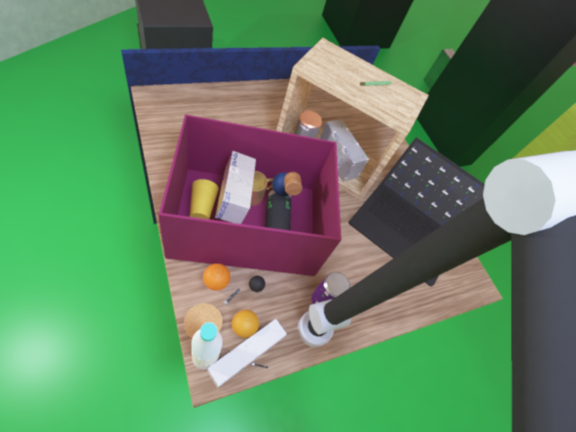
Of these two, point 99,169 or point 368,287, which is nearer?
point 368,287

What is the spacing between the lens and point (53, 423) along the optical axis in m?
1.456

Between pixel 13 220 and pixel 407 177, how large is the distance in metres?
1.903

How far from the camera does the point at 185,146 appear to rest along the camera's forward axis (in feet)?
3.184

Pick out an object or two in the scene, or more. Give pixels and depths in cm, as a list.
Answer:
- can (330, 287): 86.2 cm
- box (246, 353): 82.2 cm

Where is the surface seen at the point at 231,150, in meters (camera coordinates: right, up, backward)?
(-0.157, 0.182, -1.014)

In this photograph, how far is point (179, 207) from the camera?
101.9 cm

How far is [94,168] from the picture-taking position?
2.092m

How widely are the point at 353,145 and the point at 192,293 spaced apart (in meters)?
0.652

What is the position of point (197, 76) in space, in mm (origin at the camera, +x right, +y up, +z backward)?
(-317, 488, -1272)

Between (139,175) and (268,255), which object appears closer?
(268,255)

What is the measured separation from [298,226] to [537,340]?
2.580 ft

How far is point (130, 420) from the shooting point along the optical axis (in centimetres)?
151.5

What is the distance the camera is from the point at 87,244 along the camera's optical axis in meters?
1.858

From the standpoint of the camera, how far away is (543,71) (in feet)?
6.645

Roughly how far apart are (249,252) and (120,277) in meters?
1.200

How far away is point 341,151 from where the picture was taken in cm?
113.9

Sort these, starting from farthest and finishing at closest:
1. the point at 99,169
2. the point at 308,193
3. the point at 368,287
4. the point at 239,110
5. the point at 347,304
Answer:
the point at 99,169 > the point at 239,110 > the point at 308,193 > the point at 347,304 > the point at 368,287
